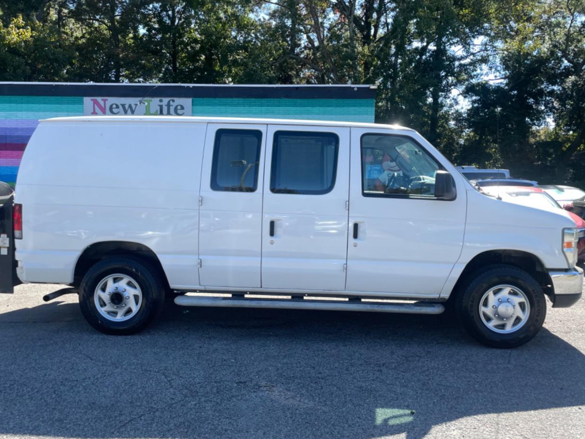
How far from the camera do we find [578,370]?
5526 mm

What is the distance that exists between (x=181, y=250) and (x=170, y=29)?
2457 cm

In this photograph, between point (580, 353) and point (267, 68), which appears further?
point (267, 68)

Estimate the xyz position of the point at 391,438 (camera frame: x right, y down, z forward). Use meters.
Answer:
(0.68, 1.50, 4.17)

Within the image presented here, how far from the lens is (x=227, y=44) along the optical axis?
2802 centimetres

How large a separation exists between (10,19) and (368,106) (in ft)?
62.1

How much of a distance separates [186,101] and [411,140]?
1143 cm

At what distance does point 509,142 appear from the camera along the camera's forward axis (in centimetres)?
2822

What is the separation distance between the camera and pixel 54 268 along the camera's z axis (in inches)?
248

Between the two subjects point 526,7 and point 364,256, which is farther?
point 526,7

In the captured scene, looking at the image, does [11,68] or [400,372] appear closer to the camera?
[400,372]

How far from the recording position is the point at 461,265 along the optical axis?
6069mm

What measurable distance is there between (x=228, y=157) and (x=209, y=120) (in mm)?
434

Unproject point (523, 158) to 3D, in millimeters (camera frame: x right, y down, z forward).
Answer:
(10966, -2868, 28923)

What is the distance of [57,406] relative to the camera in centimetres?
460

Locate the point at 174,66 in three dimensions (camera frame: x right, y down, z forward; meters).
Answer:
(-5.75, -7.42, 29.74)

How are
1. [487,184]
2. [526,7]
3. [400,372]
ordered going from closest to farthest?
[400,372], [487,184], [526,7]

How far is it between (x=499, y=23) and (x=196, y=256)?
27.3 m

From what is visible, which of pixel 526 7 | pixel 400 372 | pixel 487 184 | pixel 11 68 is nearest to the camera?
pixel 400 372

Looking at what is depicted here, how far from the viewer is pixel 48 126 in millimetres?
6376

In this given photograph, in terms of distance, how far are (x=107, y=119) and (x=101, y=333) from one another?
88.0 inches

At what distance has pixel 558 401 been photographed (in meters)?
4.83

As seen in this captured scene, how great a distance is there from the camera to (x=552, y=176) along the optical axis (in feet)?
93.4
